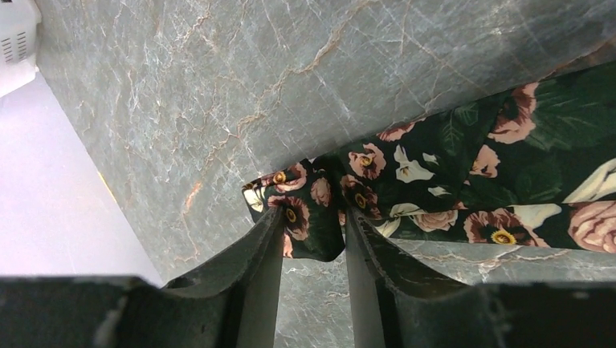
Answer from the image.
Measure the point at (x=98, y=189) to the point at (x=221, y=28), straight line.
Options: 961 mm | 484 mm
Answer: 484 mm
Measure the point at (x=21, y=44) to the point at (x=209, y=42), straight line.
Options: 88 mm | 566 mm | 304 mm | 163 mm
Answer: 304 mm
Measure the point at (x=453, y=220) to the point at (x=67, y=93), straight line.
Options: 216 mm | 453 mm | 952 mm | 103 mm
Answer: 453 mm
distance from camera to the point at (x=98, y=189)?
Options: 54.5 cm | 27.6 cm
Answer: 54.5 cm
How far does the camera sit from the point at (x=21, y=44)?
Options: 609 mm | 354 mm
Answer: 354 mm
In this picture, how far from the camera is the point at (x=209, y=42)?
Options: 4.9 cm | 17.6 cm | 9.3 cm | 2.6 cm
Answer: 17.6 cm
